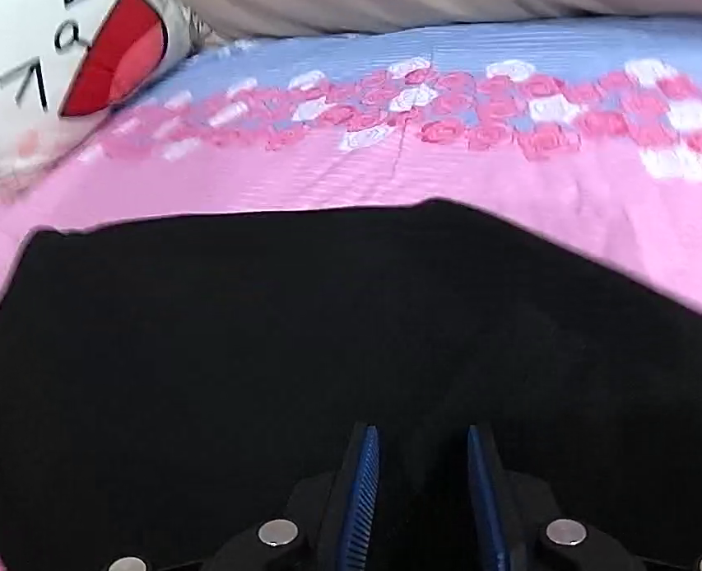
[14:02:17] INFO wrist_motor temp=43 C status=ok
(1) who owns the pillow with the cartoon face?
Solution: Can't tell from the photo
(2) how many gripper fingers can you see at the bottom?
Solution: There are two gripper fingers in view.
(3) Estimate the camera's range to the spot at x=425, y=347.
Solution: Approximately 168 millimetres.
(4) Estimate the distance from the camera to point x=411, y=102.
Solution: Approximately 347 millimetres.
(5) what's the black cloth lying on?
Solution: Pink and blue floral bedding
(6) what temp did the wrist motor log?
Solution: The wrist motor logged 43 C.
